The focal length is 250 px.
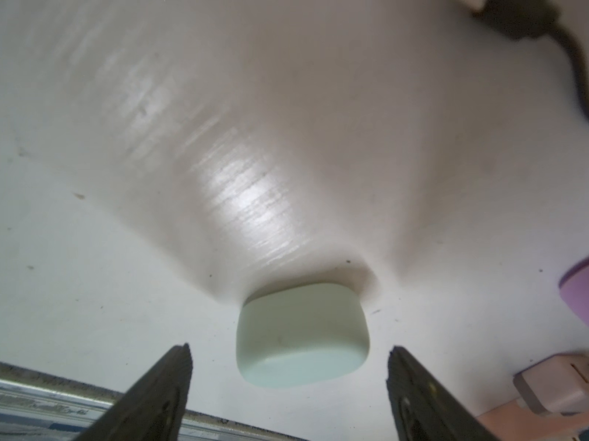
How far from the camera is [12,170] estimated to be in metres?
0.067

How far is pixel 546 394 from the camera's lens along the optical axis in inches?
7.67

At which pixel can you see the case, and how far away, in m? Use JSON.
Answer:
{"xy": [302, 335], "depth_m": 0.095}

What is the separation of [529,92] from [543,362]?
234mm

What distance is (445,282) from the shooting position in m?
0.119

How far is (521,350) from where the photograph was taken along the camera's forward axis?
7.24 inches

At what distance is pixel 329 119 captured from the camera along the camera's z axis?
0.066 meters

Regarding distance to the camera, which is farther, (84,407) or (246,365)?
(84,407)

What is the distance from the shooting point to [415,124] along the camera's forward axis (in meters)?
0.069

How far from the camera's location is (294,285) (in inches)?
4.35

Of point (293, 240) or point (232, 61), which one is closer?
point (232, 61)

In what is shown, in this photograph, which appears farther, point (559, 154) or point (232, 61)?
point (559, 154)

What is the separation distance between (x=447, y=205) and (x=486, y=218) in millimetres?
19

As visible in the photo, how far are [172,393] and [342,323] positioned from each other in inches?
2.52

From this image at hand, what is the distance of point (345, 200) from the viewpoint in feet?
0.275

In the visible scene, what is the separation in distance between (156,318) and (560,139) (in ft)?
0.550

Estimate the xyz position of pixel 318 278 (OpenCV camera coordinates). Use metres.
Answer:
(0.011, 0.024, 0.109)

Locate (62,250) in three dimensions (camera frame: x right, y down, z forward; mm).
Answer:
(-83, 10, 86)
